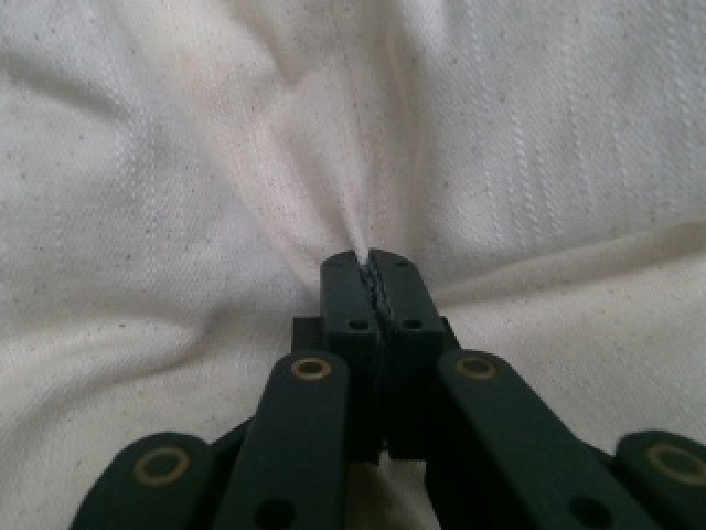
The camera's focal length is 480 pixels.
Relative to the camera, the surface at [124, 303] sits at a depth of 100 mm.
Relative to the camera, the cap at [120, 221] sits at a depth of 99 mm.
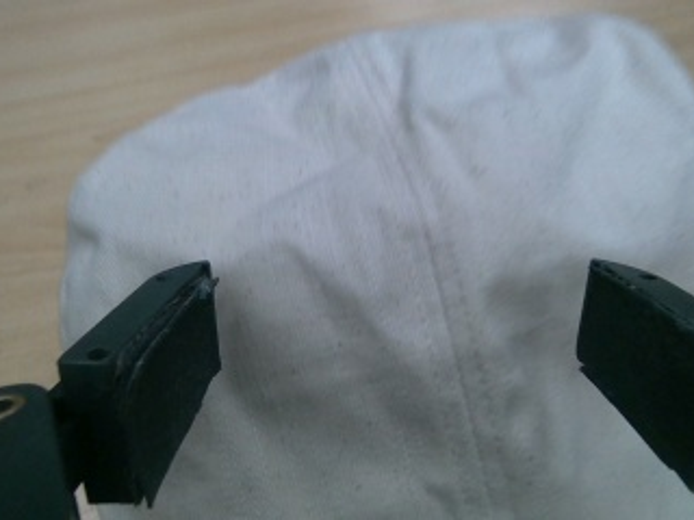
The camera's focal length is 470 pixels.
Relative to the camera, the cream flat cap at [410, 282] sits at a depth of 102 mm.
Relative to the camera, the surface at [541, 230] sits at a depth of 107 mm.
